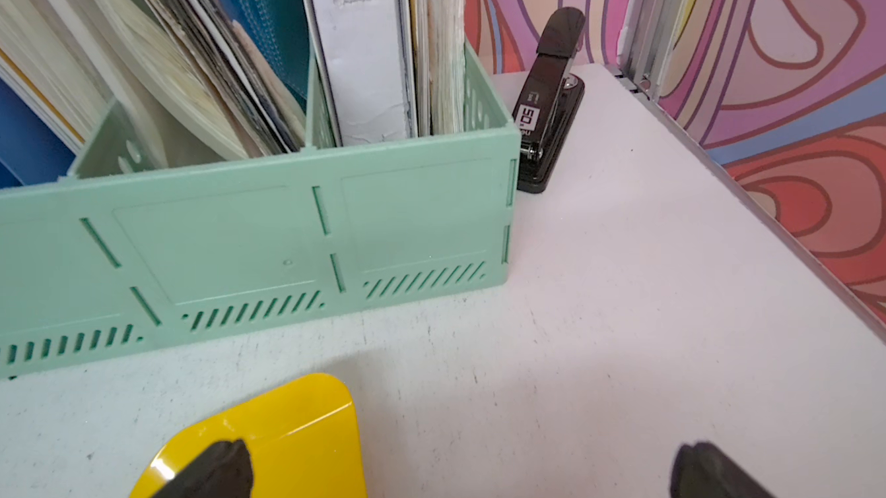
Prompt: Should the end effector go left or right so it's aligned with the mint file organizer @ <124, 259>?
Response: Left

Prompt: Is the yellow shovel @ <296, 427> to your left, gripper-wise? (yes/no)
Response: Yes

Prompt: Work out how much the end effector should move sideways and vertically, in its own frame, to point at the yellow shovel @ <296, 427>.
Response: 7.4 cm to the left; 6.7 cm down

